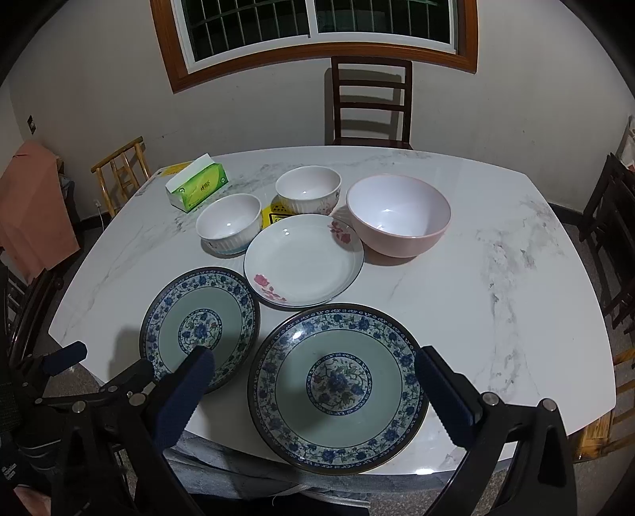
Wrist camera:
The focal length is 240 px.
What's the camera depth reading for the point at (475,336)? 26.3 cm
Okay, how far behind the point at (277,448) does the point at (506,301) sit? 8.4 cm
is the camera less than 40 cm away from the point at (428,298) yes
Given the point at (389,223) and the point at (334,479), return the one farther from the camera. the point at (389,223)
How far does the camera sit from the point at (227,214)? 41.0 cm
